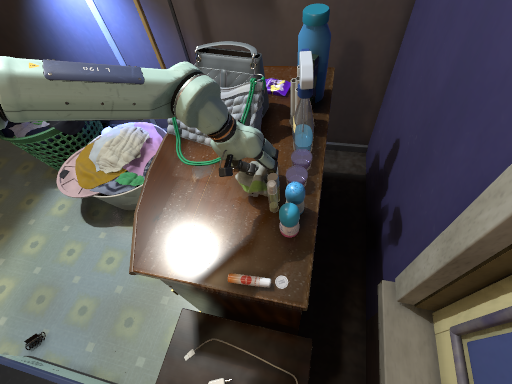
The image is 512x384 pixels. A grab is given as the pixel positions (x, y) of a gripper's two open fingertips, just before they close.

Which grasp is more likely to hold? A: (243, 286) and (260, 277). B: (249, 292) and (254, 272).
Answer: B

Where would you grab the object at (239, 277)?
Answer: [[247, 291], [251, 272]]

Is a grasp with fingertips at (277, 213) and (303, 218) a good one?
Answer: Yes

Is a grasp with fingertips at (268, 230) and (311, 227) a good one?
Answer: No

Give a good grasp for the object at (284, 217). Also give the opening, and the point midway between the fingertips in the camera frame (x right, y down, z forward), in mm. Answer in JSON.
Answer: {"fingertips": [[274, 217], [304, 217]], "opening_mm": 61, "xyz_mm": [69, 52, 547]}

